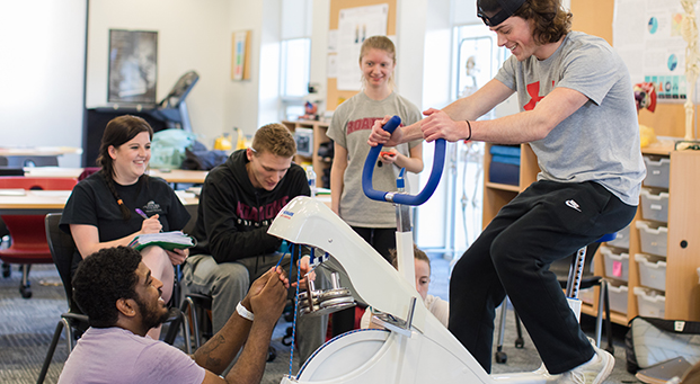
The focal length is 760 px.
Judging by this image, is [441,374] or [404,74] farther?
[404,74]

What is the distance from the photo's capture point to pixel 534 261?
2119 millimetres

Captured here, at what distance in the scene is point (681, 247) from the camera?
152 inches

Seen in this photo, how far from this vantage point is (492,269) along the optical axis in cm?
234

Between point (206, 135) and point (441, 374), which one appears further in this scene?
point (206, 135)

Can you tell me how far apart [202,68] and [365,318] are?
30.6 feet

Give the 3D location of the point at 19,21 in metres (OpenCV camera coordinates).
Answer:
(-4.48, -2.31, 10.30)

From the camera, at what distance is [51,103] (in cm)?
1063

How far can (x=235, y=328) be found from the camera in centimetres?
211

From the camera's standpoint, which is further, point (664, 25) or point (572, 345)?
point (664, 25)

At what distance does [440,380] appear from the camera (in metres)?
2.06

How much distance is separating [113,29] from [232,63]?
1.73 m

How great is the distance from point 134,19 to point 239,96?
186 centimetres

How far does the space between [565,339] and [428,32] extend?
4925 millimetres

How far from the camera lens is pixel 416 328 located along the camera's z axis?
6.58ft

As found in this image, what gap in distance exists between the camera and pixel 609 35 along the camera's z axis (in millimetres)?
4767

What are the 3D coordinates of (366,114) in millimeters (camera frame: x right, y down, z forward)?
(78, -361, 3543)

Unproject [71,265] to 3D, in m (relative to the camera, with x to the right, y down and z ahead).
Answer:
(-1.09, 0.29, 2.98)

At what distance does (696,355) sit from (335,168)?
1.92m

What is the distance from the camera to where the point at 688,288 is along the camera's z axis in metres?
3.90

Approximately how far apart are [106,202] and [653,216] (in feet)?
9.05

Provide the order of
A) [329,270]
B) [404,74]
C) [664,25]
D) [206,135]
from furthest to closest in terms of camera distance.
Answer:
[206,135] → [404,74] → [664,25] → [329,270]

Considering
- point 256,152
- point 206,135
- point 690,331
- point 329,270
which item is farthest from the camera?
point 206,135
